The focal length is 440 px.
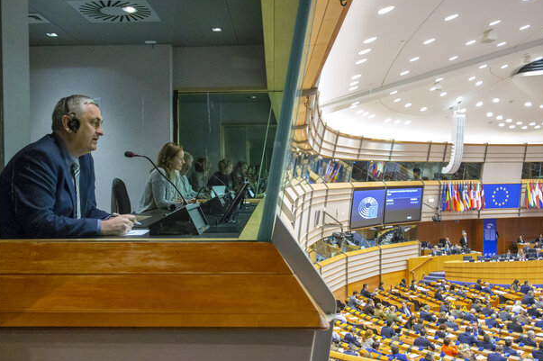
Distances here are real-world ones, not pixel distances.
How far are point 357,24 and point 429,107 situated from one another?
10.6 m

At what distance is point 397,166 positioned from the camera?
18420mm

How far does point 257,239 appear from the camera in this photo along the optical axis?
4.90 feet

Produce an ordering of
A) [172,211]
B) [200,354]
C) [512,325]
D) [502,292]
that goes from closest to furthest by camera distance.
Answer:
1. [200,354]
2. [172,211]
3. [512,325]
4. [502,292]

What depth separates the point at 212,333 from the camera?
4.38 ft

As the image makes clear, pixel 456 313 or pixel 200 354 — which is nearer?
pixel 200 354

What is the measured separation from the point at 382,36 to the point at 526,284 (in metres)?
10.6

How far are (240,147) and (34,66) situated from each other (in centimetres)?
88

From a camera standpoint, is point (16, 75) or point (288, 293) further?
point (16, 75)

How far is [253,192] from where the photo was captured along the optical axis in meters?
1.54

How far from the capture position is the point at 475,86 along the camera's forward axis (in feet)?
48.4

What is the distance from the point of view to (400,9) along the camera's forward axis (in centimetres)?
661

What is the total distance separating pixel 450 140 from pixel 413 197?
439cm

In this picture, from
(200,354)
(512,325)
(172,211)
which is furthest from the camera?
(512,325)

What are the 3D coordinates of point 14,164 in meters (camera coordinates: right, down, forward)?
(-0.93, -0.06, 1.58)

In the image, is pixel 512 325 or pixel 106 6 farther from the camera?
pixel 512 325

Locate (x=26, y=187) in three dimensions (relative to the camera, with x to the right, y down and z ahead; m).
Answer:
(-0.89, 0.03, 1.57)

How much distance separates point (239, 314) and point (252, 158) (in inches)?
20.6

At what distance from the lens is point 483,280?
16719 mm

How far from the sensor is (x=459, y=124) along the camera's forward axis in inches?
649

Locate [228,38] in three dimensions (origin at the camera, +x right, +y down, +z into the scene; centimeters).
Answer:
(-16, -54, 165)

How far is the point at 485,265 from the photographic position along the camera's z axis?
55.1 ft

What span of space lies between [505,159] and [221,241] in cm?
2277
